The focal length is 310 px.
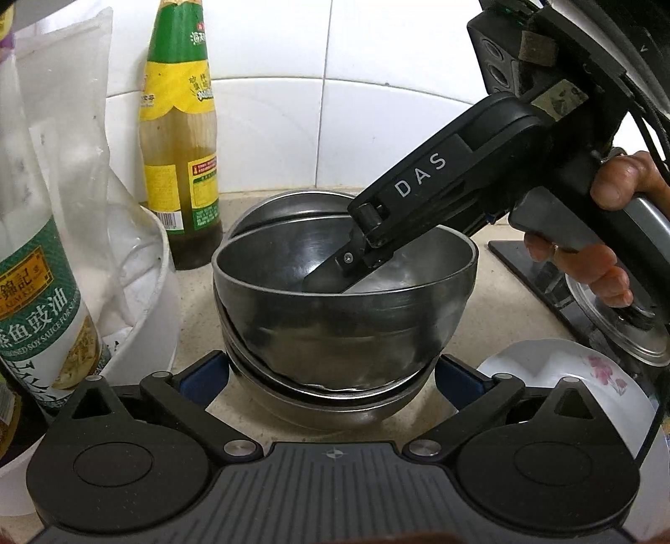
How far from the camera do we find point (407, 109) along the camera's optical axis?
30.9 centimetres

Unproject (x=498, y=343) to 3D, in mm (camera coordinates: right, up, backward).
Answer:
(134, -49, -227)

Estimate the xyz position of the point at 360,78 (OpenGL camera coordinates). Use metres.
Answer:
(0.028, 0.216, -0.276)

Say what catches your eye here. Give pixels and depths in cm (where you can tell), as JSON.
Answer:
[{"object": "white flowered bowl", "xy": [586, 377]}, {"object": "soy sauce bottle", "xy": [38, 301]}, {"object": "white rack", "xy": [147, 318], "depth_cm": 13.6}, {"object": "steel lid", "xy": [620, 327]}, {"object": "green-and-yellow sauce bottle", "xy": [180, 138], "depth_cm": 19.7}, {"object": "top bowl", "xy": [293, 255], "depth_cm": 16.5}]

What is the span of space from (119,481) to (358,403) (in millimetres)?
85

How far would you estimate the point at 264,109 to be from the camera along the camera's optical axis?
27.3cm

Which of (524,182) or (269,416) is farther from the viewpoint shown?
(269,416)

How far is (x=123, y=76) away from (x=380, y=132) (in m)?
0.29

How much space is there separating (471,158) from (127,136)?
0.32m

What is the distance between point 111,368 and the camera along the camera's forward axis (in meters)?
0.11

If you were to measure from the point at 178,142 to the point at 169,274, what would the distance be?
0.343 ft

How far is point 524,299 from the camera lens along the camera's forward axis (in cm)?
28.0

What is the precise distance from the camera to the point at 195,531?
1.39 inches

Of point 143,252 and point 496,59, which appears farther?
point 143,252

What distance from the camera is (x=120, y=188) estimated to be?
0.21 metres

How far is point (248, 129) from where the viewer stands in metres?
0.28

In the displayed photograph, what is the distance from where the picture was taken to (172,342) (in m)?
0.17

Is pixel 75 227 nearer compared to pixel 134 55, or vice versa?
pixel 75 227
